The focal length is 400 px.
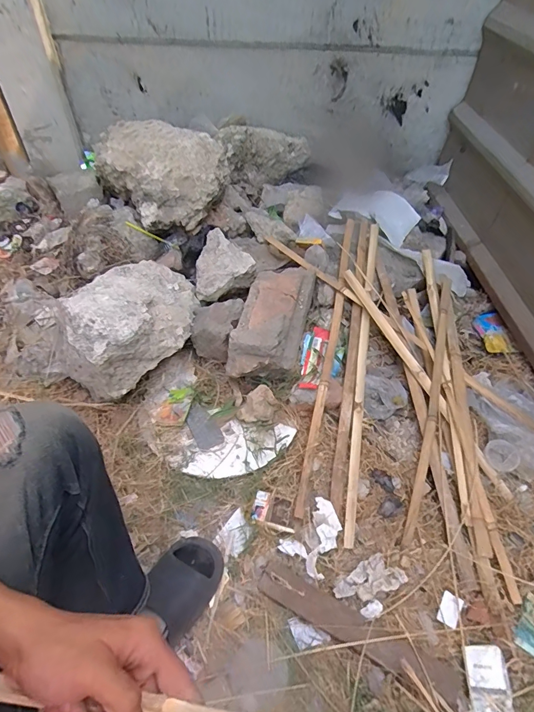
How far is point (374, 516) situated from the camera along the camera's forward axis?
2.686 ft

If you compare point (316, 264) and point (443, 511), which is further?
point (316, 264)

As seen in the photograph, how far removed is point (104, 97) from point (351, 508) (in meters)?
1.484

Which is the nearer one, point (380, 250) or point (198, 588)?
point (198, 588)

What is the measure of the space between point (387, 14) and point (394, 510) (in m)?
1.387

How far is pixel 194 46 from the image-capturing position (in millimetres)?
1156

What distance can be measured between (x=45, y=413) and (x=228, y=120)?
1221 mm

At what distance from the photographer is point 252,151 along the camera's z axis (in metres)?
1.394

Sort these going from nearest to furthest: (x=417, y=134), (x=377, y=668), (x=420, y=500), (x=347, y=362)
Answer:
(x=377, y=668) < (x=420, y=500) < (x=347, y=362) < (x=417, y=134)

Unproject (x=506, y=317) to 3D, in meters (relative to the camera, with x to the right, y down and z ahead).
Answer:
(0.672, -0.108, 1.115)

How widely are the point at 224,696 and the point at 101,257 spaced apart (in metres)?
1.009

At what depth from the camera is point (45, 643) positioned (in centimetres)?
27.7

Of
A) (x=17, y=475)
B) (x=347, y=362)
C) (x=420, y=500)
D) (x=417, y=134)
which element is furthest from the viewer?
(x=417, y=134)

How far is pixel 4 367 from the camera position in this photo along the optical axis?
95.2 centimetres

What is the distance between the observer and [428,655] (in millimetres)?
686

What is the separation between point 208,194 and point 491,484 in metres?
1.000

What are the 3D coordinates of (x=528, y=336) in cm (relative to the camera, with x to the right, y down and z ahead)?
(69.9, -5.2, 105.9)

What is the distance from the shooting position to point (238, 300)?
997mm

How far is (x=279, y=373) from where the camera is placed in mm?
971

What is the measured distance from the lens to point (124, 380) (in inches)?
34.22

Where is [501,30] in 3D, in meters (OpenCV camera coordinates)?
(0.664, -0.921, 1.132)

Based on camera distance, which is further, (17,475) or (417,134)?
(417,134)

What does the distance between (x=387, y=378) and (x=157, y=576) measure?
670mm
